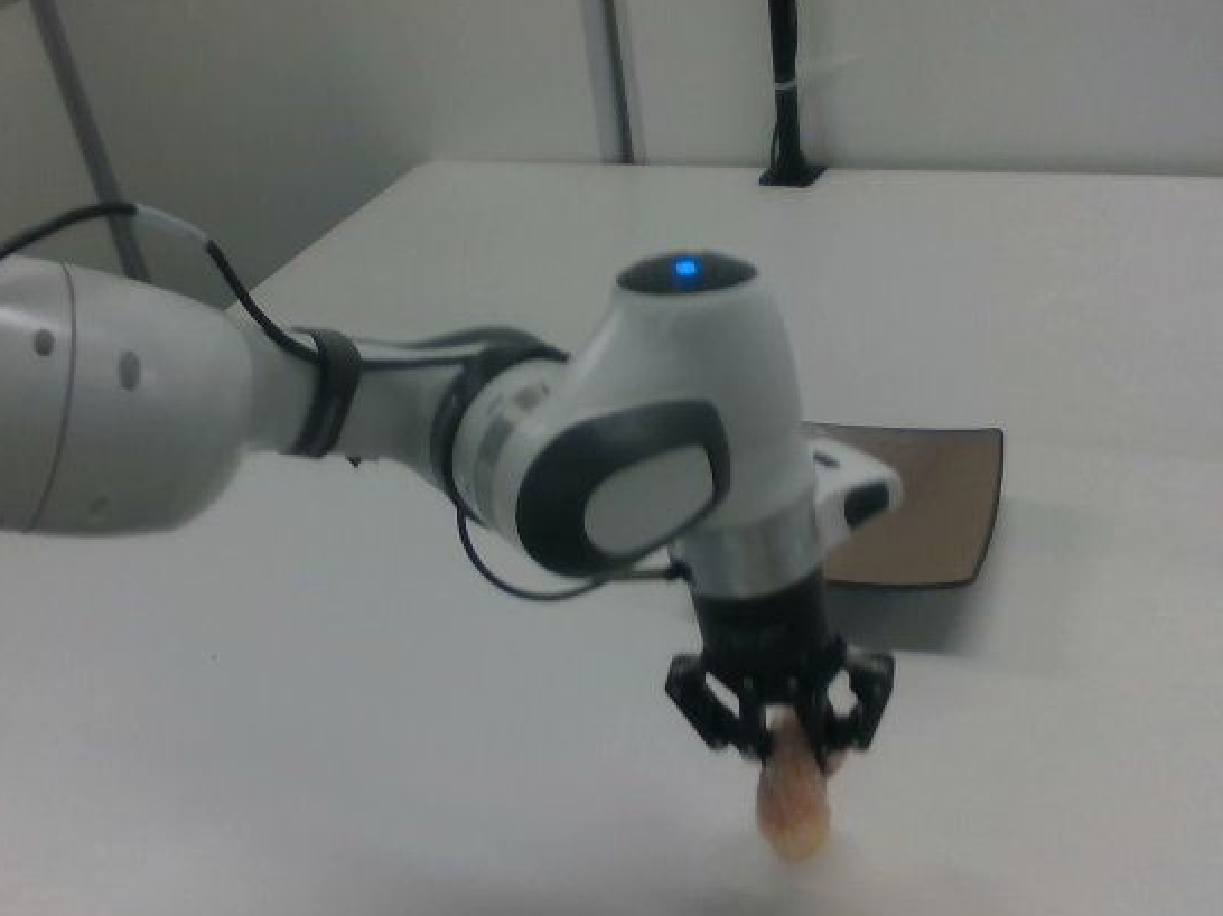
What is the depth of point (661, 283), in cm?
64.4
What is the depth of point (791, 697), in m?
0.774
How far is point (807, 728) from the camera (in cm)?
78.7
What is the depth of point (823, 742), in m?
0.795
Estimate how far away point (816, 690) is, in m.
0.777
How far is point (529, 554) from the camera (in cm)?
64.6
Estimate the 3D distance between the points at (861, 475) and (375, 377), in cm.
26.5
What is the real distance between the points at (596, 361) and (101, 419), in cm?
24.0
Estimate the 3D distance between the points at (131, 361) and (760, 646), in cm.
38.6
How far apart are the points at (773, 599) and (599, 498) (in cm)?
15.3
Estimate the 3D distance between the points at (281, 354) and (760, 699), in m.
0.347
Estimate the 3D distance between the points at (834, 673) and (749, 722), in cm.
6.2
